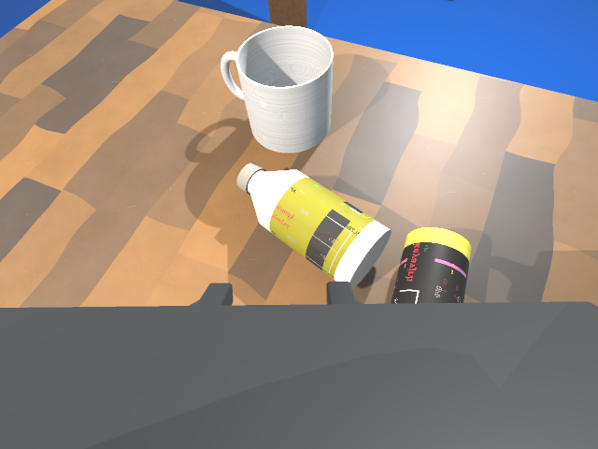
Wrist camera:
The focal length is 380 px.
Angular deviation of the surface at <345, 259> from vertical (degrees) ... 46 degrees
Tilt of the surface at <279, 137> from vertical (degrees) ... 1 degree
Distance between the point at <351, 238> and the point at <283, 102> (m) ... 0.159 metres
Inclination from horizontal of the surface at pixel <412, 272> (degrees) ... 42 degrees
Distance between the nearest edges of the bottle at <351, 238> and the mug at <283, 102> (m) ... 0.049 metres
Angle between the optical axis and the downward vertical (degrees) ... 30 degrees
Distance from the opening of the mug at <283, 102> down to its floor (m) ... 0.091 metres
